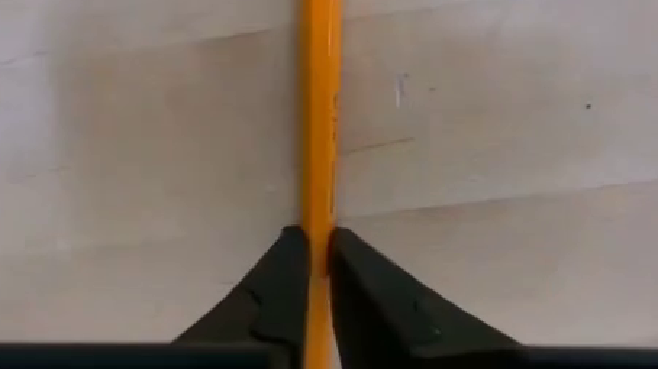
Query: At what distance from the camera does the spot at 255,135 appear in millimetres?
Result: 102 mm
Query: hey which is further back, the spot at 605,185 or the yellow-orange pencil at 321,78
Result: the spot at 605,185
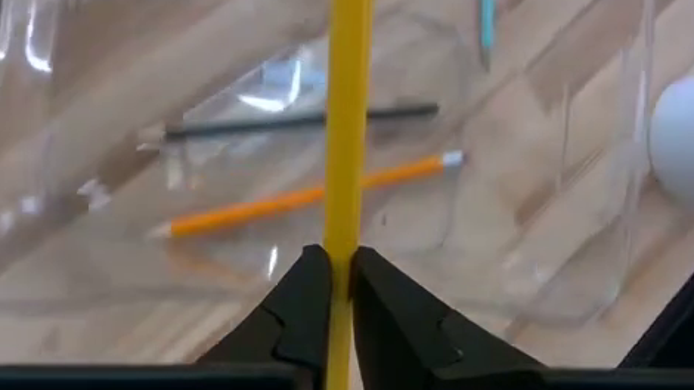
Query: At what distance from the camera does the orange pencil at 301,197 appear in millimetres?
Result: 266 mm
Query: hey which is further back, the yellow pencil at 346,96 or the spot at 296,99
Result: the spot at 296,99
